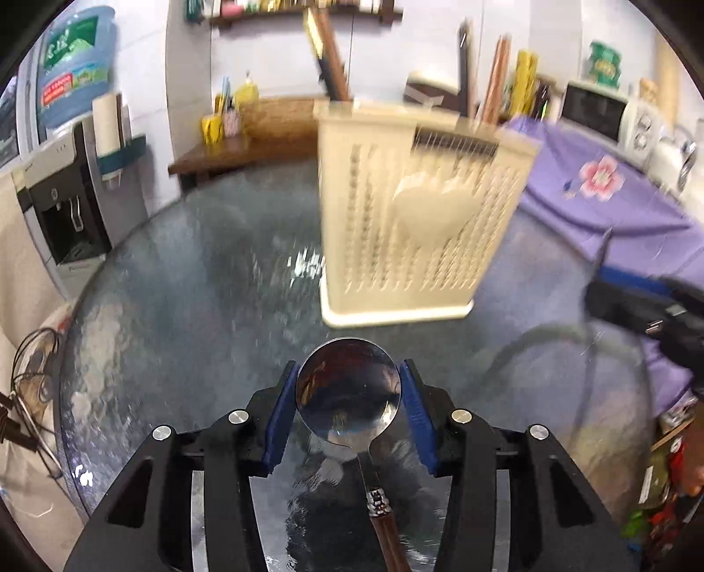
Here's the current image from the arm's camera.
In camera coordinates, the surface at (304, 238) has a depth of 0.31 metres.
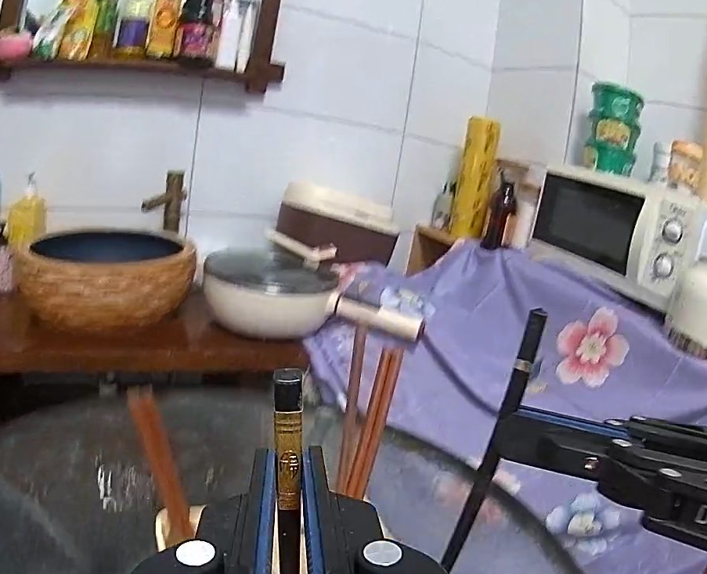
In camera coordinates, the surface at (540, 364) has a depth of 0.95 metres.
